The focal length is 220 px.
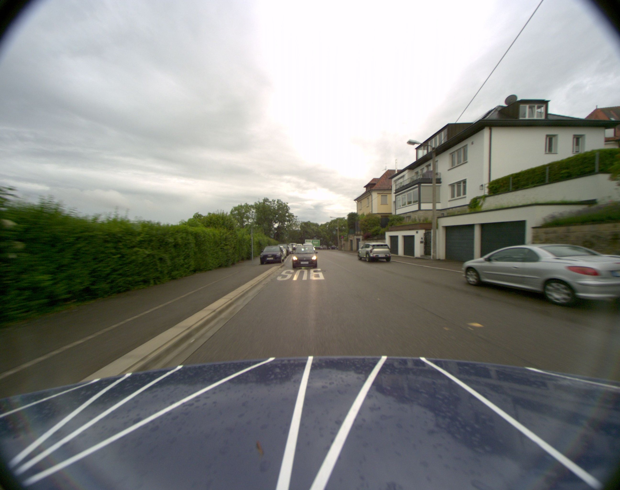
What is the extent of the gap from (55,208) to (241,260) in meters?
16.6

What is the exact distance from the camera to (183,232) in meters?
9.76

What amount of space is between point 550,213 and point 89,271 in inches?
653

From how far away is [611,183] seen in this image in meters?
8.33

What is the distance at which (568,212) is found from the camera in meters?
9.43

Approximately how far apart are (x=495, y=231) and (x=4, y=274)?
17465mm

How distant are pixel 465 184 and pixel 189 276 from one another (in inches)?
1096

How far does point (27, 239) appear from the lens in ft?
14.1

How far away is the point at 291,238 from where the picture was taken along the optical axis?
7234 centimetres

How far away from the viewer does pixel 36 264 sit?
4.44m

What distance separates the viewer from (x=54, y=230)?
4.75 meters

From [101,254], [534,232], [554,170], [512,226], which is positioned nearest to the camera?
[101,254]

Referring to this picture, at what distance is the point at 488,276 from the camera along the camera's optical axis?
21.7ft

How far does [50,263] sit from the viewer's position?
4.63 metres

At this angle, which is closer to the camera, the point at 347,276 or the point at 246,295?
the point at 246,295

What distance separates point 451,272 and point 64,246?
46.6ft

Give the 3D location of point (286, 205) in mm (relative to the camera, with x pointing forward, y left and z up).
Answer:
(52550, 5976, 10037)

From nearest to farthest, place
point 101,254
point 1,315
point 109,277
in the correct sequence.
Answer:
point 1,315
point 101,254
point 109,277

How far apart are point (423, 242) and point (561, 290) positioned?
14042mm

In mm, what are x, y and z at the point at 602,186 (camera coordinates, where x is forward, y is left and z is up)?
(9463, -12658, 2626)

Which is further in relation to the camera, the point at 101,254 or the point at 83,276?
the point at 101,254

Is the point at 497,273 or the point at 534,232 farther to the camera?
the point at 534,232

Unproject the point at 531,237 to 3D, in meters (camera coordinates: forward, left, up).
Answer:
(9.56, -9.67, 0.41)
